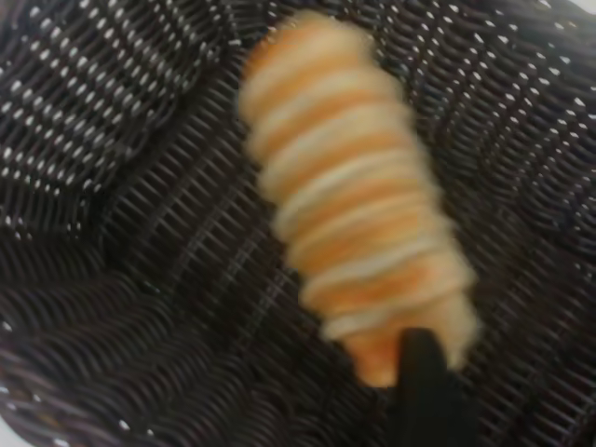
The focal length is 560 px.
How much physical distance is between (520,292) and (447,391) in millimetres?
167

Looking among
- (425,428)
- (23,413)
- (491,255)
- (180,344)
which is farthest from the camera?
(491,255)

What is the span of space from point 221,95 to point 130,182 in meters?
0.060

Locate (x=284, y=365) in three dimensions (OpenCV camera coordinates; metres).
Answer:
(-0.004, 0.059, 0.245)

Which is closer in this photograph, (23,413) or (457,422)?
(457,422)

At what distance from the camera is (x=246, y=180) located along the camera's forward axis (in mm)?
262

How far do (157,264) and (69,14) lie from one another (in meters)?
0.109

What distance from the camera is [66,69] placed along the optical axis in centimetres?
20.9

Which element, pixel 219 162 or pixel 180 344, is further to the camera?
pixel 219 162

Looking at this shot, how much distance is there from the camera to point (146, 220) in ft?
0.856

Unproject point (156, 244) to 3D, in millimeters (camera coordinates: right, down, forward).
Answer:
(-62, 7, 258)

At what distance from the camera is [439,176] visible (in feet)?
0.872

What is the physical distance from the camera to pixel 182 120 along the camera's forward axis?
0.884 feet

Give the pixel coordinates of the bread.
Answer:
[354,206]

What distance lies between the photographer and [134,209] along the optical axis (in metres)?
0.262

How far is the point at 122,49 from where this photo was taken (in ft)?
0.739

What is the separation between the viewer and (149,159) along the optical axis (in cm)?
26.7

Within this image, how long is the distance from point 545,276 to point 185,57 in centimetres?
18.8
